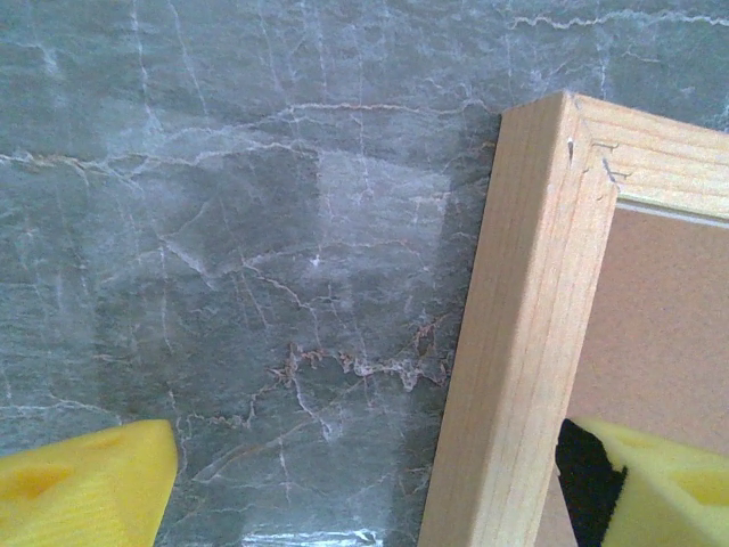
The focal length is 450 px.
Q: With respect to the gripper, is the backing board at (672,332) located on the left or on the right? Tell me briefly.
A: Pretty sure it's right.
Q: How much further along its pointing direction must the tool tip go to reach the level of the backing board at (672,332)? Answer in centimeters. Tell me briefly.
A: The backing board at (672,332): 4.9 centimetres.
